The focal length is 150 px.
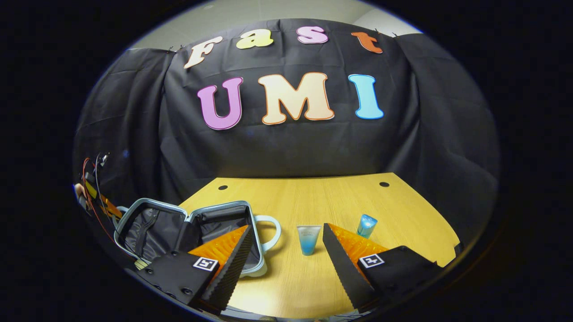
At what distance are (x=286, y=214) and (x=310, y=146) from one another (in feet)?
1.40

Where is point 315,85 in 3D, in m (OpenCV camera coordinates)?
(0.151, -0.486, 0.651)

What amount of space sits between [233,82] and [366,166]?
0.96 meters

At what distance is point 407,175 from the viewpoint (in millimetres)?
740

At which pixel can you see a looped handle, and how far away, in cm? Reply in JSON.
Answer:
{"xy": [271, 230], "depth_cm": 42.4}

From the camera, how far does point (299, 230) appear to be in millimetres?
285

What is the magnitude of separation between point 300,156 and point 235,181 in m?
0.42

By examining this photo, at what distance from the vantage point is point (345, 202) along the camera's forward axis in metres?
0.54

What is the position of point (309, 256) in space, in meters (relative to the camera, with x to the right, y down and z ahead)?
(0.059, 0.275, 0.311)

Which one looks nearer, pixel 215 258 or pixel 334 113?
pixel 215 258

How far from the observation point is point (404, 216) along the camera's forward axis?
375 mm

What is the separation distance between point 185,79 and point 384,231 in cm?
148.9

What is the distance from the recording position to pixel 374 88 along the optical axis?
61.0cm

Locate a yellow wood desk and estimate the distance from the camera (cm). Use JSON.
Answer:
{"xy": [313, 201], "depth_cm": 58.0}

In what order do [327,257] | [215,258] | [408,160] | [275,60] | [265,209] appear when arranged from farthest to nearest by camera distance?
[408,160] > [275,60] > [265,209] > [327,257] > [215,258]

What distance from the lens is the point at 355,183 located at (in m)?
0.69

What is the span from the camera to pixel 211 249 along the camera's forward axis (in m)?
0.09

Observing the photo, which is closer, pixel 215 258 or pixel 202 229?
pixel 215 258

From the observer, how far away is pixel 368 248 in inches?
3.47
